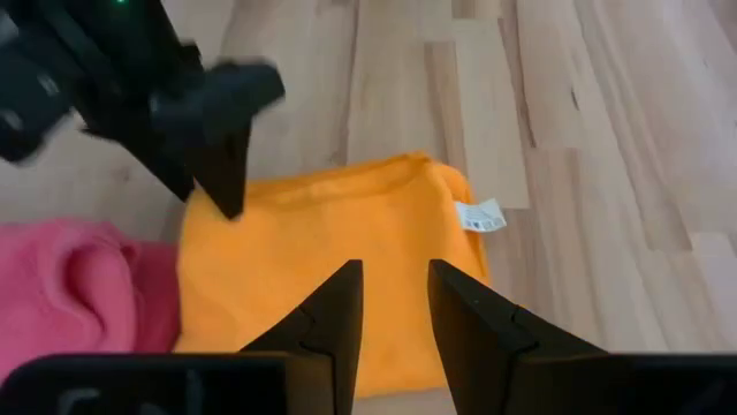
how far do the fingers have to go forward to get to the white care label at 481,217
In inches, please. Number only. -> 5.9
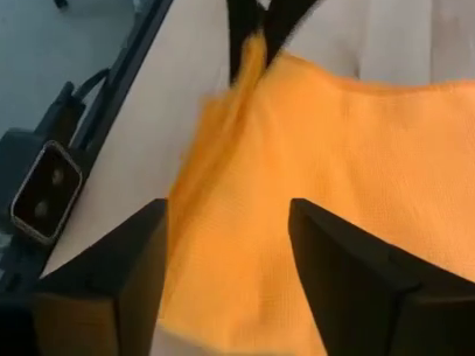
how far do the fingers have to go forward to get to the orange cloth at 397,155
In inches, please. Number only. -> 4.4
